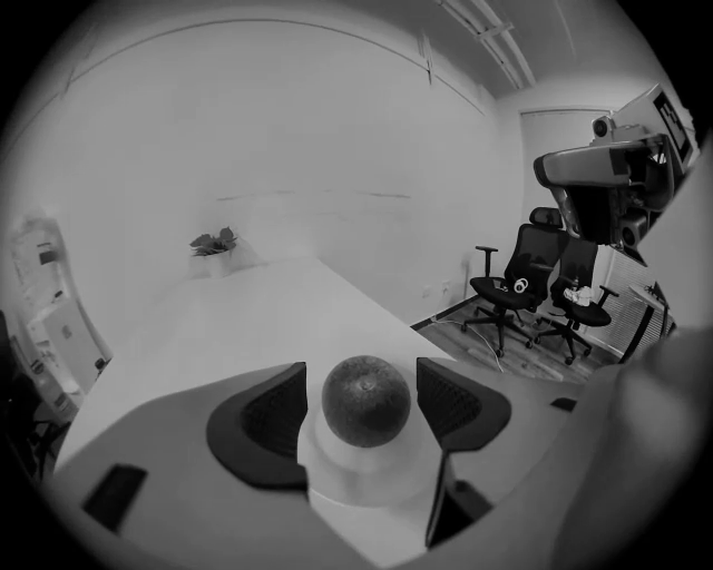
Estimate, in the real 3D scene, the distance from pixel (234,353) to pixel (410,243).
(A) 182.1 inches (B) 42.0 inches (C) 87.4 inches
(B) 42.0 inches
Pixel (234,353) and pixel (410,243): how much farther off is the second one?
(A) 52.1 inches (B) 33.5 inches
(B) 33.5 inches
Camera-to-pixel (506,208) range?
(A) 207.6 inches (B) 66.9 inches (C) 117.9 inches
(B) 66.9 inches
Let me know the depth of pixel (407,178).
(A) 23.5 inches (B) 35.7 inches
(B) 35.7 inches
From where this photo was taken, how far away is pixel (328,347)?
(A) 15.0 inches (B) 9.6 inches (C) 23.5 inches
(B) 9.6 inches
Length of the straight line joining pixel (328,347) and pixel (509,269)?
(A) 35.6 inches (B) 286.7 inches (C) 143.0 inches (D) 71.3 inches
(D) 71.3 inches
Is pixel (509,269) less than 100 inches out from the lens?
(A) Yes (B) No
(A) Yes
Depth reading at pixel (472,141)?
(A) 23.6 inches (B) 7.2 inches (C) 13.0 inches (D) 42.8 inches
(D) 42.8 inches
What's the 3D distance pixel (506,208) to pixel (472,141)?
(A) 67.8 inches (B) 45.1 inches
(B) 45.1 inches
